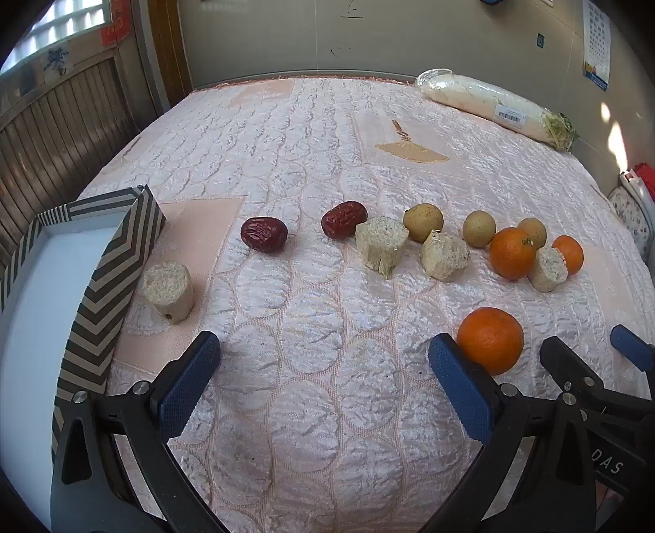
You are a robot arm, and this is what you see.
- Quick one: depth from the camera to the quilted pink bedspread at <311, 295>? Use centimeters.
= 12.9
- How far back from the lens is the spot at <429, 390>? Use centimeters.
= 9.9
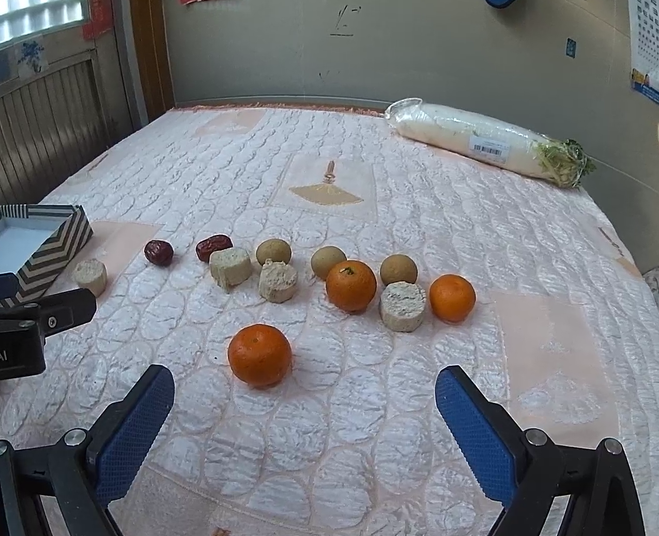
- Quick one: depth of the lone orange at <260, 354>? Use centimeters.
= 15.5
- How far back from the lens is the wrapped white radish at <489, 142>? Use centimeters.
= 38.6
